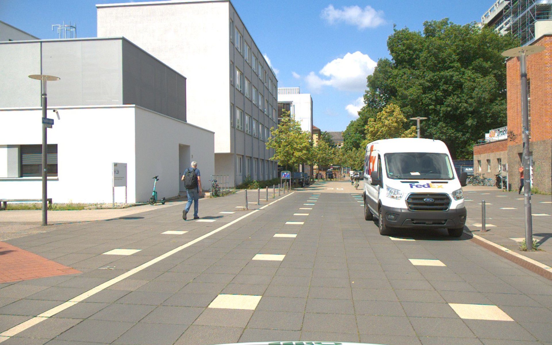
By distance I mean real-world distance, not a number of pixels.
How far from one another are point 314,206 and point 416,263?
43.2 ft

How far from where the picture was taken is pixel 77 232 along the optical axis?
11.2 metres

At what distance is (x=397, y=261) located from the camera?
805 cm

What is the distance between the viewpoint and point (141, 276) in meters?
6.71

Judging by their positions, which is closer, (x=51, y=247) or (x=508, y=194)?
(x=51, y=247)

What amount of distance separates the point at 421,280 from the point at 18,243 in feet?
26.3

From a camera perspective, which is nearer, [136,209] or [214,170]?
[136,209]

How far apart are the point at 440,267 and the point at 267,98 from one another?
5852 centimetres

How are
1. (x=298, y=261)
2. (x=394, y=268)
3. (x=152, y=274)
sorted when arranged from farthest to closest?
(x=298, y=261) → (x=394, y=268) → (x=152, y=274)

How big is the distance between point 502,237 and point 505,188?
24331 mm

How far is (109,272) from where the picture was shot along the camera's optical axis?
692 cm

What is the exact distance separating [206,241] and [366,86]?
61177 millimetres

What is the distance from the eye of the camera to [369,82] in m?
65.3

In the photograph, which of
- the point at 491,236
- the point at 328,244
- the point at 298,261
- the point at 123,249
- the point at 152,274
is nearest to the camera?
the point at 152,274

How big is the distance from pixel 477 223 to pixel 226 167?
30589 millimetres

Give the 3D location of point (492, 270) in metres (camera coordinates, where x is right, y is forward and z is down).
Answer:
(3.32, 7.28, 1.51)

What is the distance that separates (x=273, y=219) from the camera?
15.0m

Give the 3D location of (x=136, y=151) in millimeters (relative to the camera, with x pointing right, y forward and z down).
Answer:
(-6740, 21682, -815)

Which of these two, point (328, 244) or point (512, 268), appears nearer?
point (512, 268)

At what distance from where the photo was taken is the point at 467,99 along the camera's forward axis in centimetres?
5354

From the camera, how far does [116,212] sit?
1694 cm

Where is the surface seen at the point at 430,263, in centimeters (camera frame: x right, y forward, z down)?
(254, 787, 152)

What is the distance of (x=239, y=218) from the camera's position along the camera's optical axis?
15.2 m
